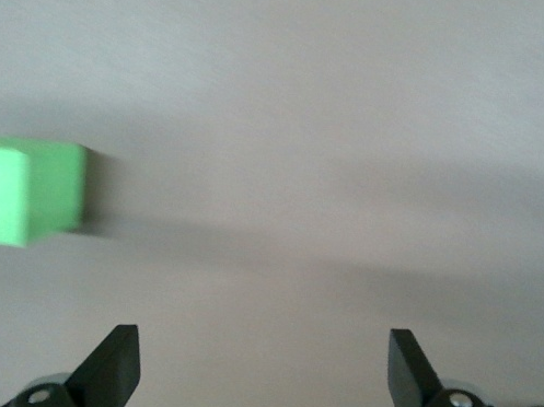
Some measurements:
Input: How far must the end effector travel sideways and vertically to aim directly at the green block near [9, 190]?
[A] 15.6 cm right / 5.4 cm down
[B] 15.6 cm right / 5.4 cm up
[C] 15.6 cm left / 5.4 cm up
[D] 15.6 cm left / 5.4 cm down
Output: C
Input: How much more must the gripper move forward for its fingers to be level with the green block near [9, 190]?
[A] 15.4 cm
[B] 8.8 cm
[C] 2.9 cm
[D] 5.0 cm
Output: B
